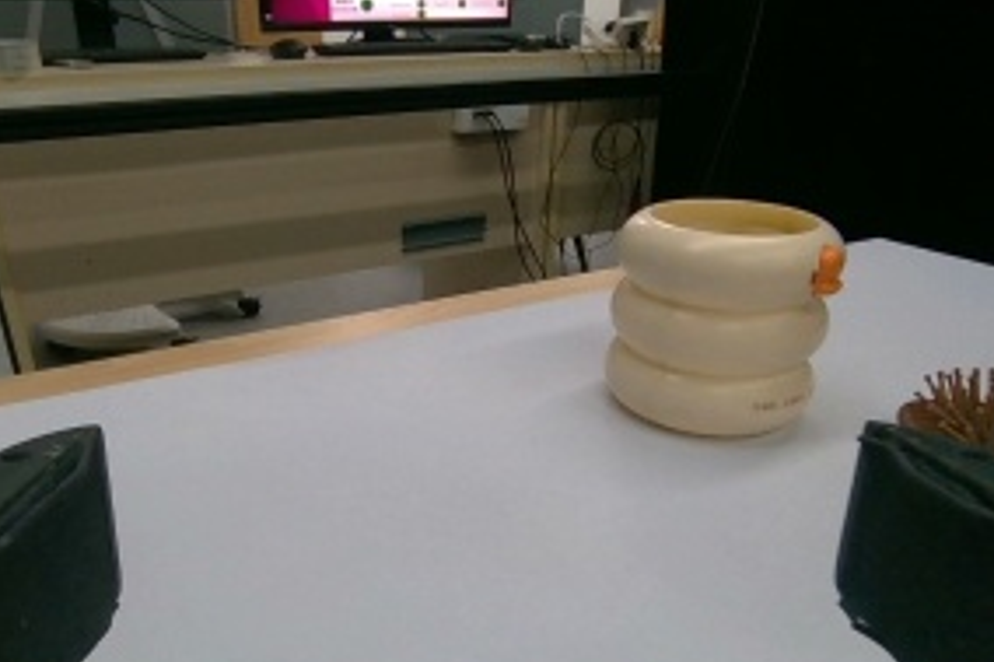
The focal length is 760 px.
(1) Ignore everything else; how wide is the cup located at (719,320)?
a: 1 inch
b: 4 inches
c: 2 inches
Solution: b: 4 inches
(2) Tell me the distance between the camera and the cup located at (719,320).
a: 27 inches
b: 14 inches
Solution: b: 14 inches
